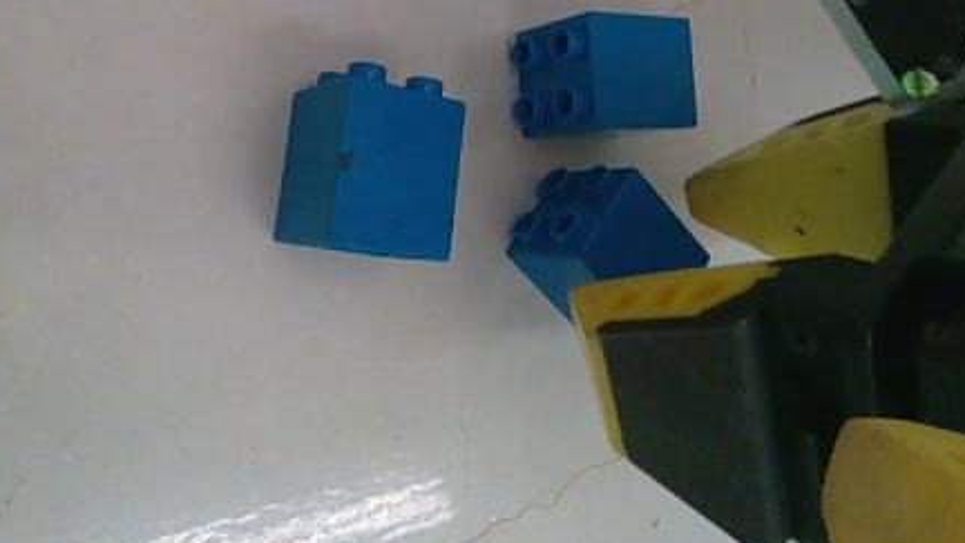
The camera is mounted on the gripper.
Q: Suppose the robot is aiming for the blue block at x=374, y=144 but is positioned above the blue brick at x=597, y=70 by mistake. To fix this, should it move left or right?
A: left
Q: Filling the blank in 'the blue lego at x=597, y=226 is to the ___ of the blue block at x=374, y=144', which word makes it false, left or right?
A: left
